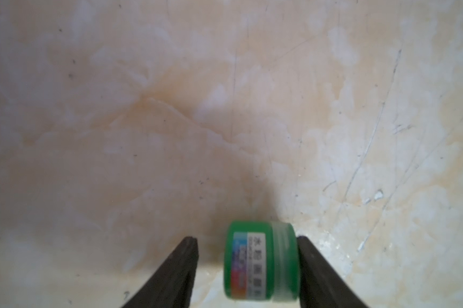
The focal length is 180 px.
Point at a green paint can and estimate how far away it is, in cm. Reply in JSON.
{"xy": [261, 276], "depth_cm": 7.7}
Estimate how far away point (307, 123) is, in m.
0.11
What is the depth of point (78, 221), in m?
0.10
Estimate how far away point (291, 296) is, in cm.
7.8
